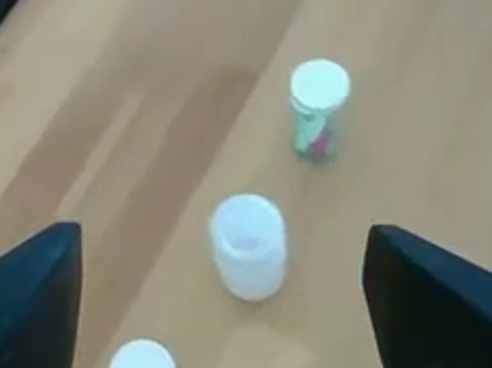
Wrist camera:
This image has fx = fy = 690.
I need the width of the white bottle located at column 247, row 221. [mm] That'd be about 31 millimeters.
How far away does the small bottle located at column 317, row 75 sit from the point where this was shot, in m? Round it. Its depth is about 0.32 meters.
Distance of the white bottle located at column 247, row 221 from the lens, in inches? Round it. Close to 11 inches.
